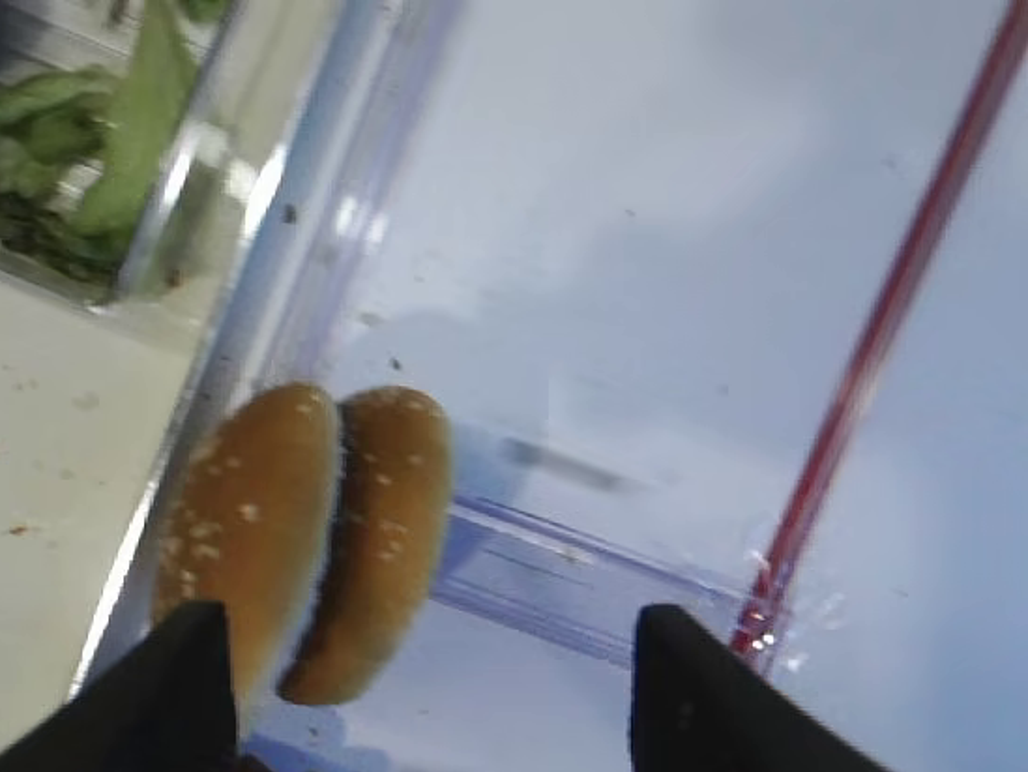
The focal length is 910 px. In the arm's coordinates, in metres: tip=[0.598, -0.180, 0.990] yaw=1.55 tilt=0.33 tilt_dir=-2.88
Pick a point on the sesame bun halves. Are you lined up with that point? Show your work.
Sesame bun halves: pixel (308, 544)
Going straight down, the gripper lands at: (479, 490)
Offset right in the picture ≈ -0.032 m
Offset up in the picture ≈ 0.002 m
Picture right, in the arm's axes = (cos(yaw), sin(yaw)) = (cos(1.55), sin(1.55)) = (0.021, 1.000)
Picture up, in the arm's axes = (-sin(yaw), cos(yaw)) = (-1.000, 0.021)
Move = offset right × picture right + offset up × picture up = -0.032 × (0.021, 1.000) + 0.002 × (-1.000, 0.021) = (-0.003, -0.032) m
Goal = tip + move = (0.598, -0.180) + (-0.003, -0.032) = (0.595, -0.212) m
Length of the move = √((-0.003)² + (-0.032)²) = 0.032 m
Lined up (within 0.02 m)? 0.032 ≥ 0.02, so no
